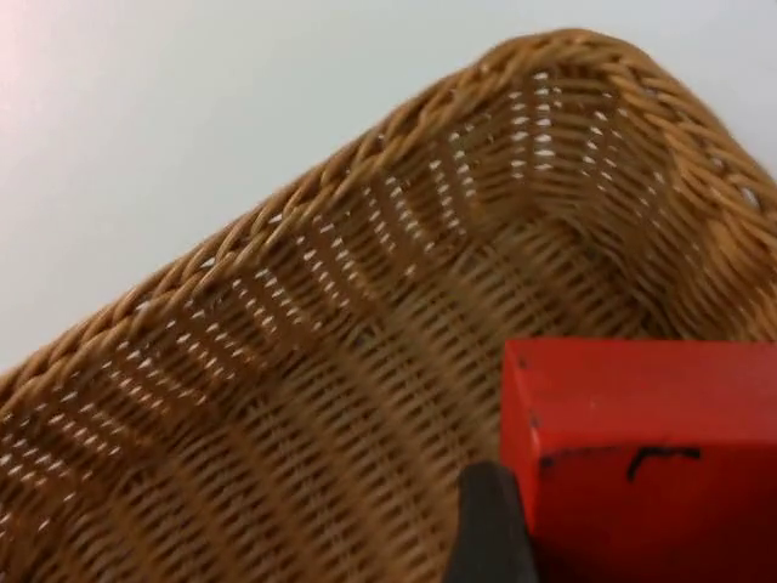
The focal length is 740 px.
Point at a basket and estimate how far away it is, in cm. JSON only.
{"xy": [271, 415], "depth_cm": 26.3}
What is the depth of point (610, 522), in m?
0.10
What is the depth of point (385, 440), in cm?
25.5
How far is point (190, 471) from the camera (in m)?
0.26
